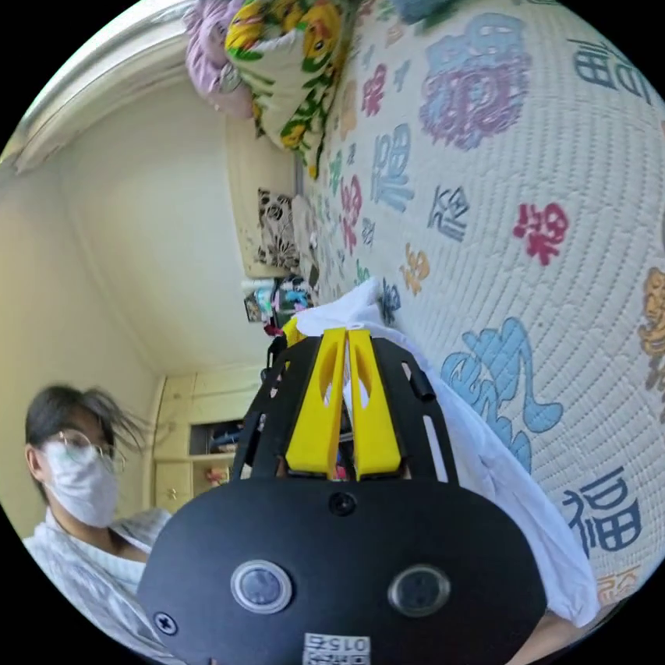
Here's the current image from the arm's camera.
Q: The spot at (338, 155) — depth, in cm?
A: 57 cm
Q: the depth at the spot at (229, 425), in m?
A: 2.58 m
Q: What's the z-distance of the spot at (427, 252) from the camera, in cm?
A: 26 cm
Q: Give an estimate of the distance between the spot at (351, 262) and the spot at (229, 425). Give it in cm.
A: 281 cm
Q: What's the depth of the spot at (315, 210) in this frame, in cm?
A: 111 cm
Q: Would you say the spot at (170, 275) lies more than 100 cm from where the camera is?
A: yes
